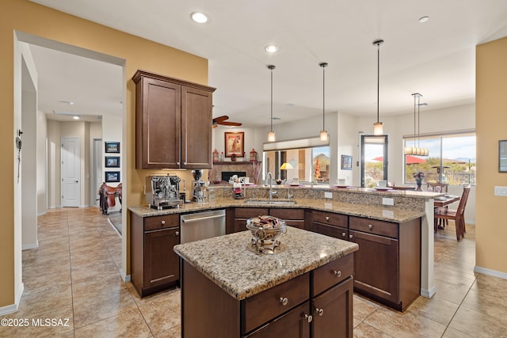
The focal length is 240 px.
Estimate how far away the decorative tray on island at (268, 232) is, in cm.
140.2
